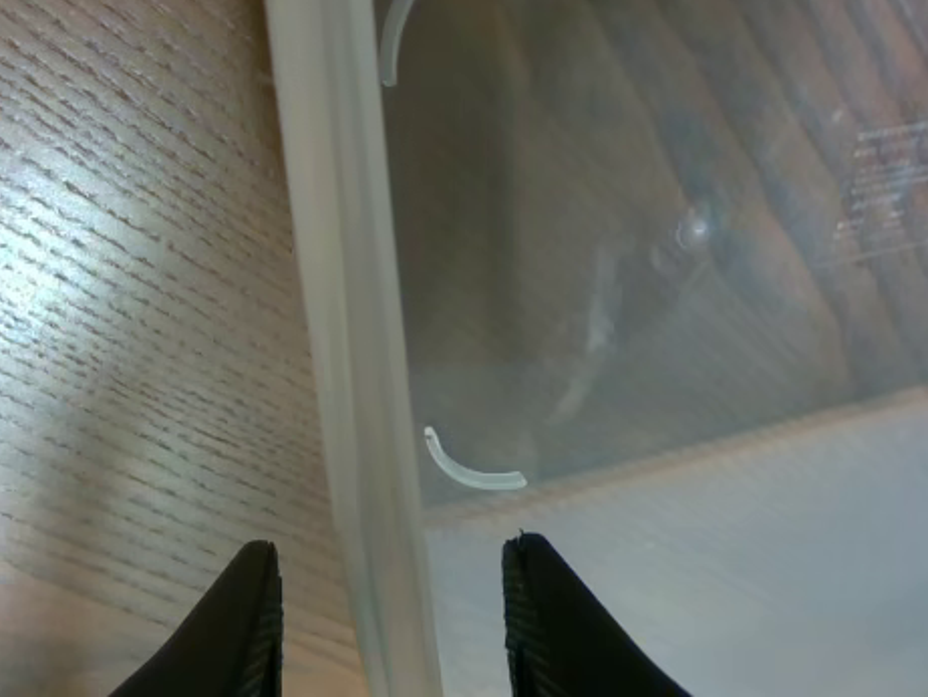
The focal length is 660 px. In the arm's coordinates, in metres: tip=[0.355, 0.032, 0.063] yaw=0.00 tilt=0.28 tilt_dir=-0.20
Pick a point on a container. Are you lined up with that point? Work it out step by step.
Container: at (677, 190)
Where the gripper would land: (338, 326)
Gap right in the image: about 0.086 m
Gap up in the image: about 0.028 m
Image right, in the arm's axes = (cos(yaw), sin(yaw)) = (cos(0.00), sin(0.00)) = (1.000, 0.000)
Image up, in the arm's axes = (-sin(yaw), cos(yaw)) = (0.000, 1.000)
Move = gap right * image right + gap up * image up = 0.086 * (1.000, 0.000) + 0.028 * (0.000, 1.000) = (0.086, 0.028) m
New position = tip + move = (0.355, 0.032) + (0.086, 0.028) = (0.441, 0.060) m
Distance to move = sqrt(0.086^2 + 0.028^2) = 0.090 m
Lined up (within 0.02 m)? 0.090 >= 0.02, so no
